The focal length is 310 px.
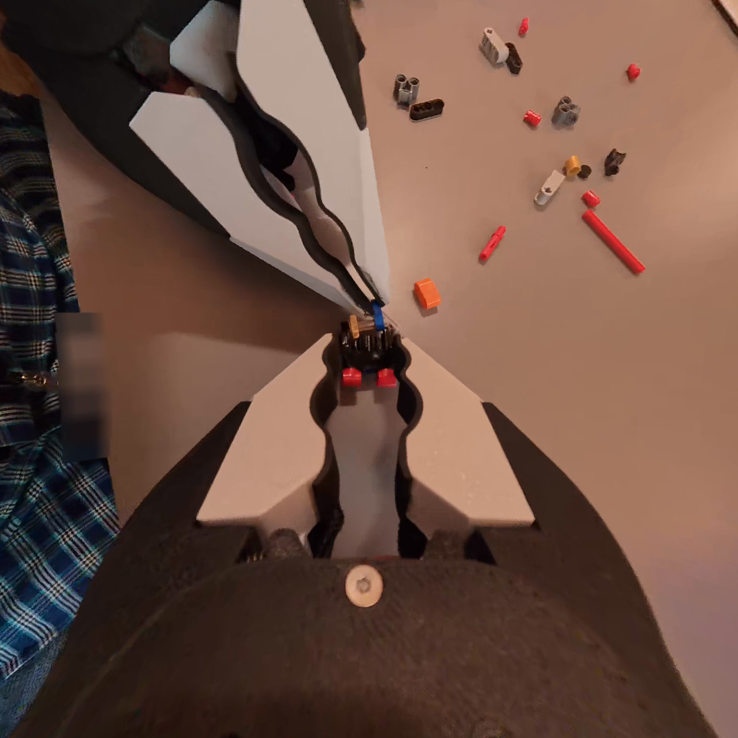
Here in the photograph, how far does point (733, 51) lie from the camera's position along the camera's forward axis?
24.8 cm

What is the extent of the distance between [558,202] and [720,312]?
11.3 cm

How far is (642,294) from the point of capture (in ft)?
0.596

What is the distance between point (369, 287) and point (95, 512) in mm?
227

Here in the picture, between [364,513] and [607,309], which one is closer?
[364,513]

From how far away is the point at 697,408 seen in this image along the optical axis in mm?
167

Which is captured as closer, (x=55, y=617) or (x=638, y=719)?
(x=638, y=719)

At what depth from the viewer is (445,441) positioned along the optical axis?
0.263ft

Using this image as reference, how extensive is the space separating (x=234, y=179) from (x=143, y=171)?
0.030 metres

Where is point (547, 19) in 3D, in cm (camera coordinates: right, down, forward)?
(13.3, -26.0, 23.4)

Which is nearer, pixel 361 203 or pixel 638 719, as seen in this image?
pixel 638 719

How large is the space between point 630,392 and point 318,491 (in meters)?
0.177

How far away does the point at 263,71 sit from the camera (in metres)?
0.092

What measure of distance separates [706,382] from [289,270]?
0.225m

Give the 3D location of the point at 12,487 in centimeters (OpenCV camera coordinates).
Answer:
(-18.5, 6.2, 16.2)

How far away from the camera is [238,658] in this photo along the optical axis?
0.042 m

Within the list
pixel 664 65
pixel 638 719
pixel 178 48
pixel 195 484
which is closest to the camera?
pixel 638 719

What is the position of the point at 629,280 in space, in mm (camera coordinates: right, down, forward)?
(151, -51, 183)

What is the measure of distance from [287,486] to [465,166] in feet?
0.681

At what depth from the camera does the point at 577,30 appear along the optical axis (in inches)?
9.23

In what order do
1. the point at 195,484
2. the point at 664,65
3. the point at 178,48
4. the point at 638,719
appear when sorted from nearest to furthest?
the point at 638,719, the point at 195,484, the point at 178,48, the point at 664,65

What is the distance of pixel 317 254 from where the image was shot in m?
0.125

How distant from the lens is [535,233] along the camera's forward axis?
0.184 meters
